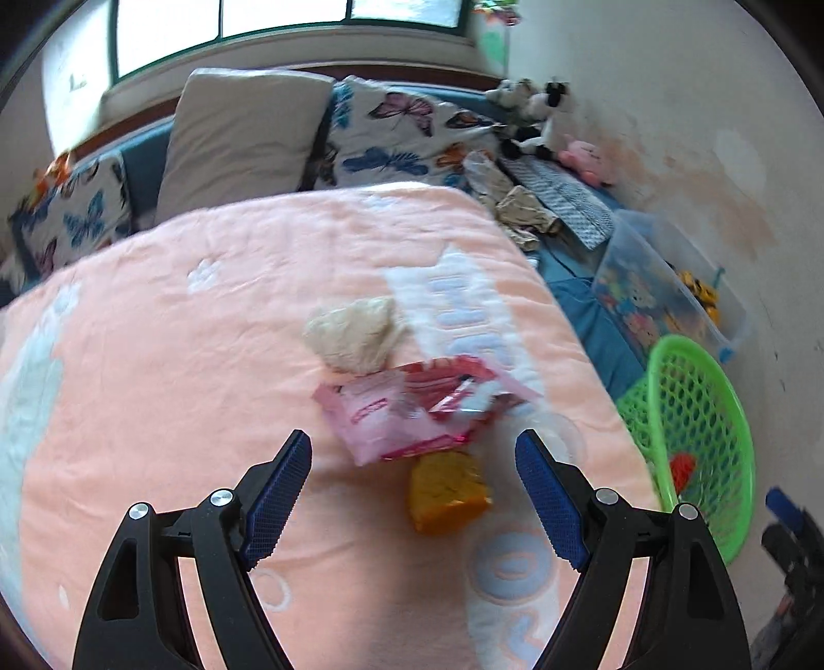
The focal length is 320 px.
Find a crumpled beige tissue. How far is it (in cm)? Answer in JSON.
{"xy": [353, 333], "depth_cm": 18.2}
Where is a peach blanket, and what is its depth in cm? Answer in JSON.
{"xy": [181, 335], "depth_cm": 21.5}
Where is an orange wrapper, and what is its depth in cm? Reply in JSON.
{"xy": [446, 490], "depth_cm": 15.4}
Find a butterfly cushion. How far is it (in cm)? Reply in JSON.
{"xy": [392, 139], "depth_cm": 81.6}
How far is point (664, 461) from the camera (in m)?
0.173
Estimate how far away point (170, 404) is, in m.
0.181
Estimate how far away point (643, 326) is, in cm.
61.8
